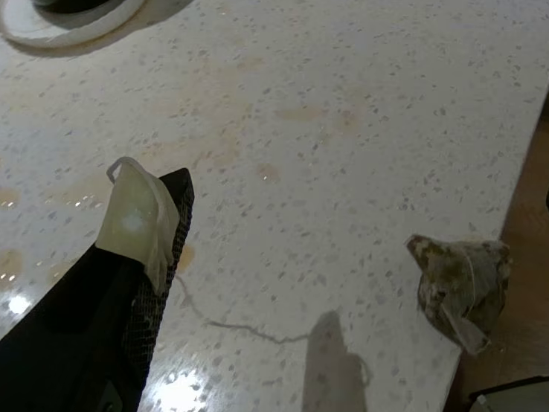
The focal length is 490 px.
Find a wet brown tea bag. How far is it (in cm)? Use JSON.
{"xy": [460, 293], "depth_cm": 16.0}
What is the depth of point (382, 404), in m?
0.17
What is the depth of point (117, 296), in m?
0.08
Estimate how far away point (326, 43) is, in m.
0.26
